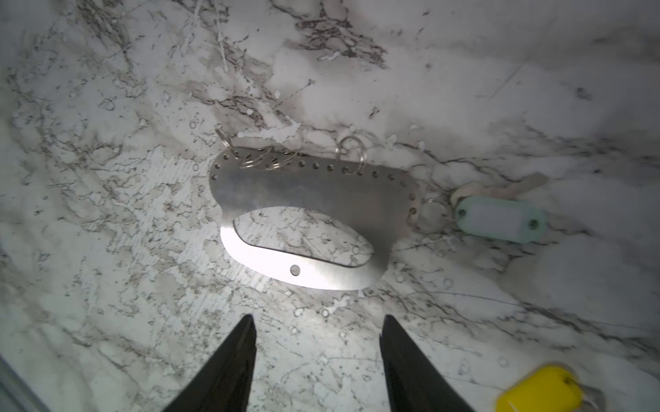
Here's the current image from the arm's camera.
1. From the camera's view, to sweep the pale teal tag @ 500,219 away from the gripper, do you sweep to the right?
Yes.
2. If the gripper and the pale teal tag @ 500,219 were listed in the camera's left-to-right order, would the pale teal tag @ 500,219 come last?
Yes.
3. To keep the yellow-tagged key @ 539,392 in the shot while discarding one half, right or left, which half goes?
Left.
